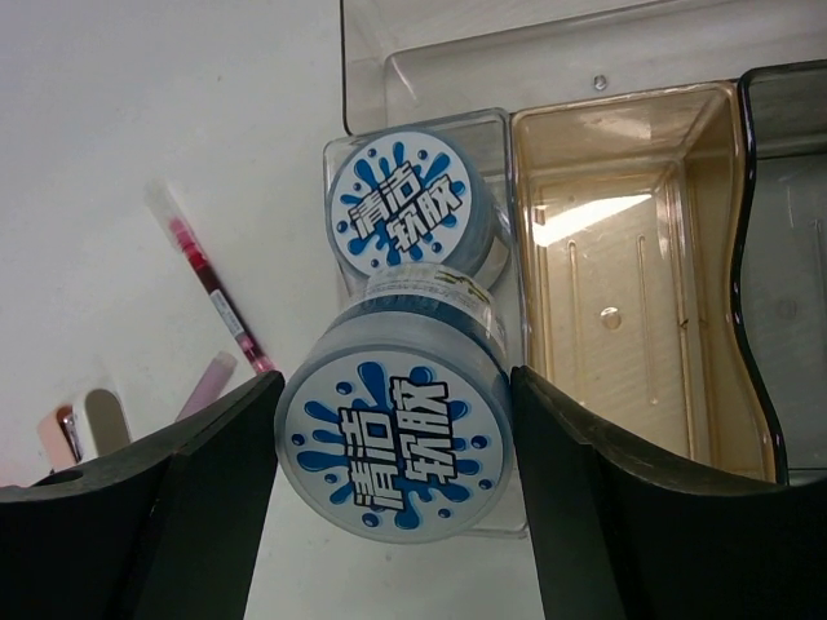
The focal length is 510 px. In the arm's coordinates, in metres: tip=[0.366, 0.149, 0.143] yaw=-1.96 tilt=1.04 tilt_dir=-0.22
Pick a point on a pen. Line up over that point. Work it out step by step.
Pen: at (162, 203)
Spot straight below the gripper: (398, 379)
Error right in the picture: about -0.187 m
Error up in the picture: about 0.111 m
Picture right, in the arm's axes = (cos(yaw), sin(yaw)) = (cos(-1.96), sin(-1.96)) = (-0.379, -0.925)
Picture up, in the arm's axes = (-sin(yaw), cos(yaw)) = (0.925, -0.379)
Move = error right * picture right + error up * picture up = -0.187 * (-0.379, -0.925) + 0.111 * (0.925, -0.379) = (0.174, 0.131) m
Goal = tip + move = (0.366, 0.149) + (0.174, 0.131) = (0.540, 0.280) m
Distance to move = sqrt(0.174^2 + 0.131^2) = 0.218 m
Lined up before the move (within 0.02 m)? 0.218 >= 0.02, so no
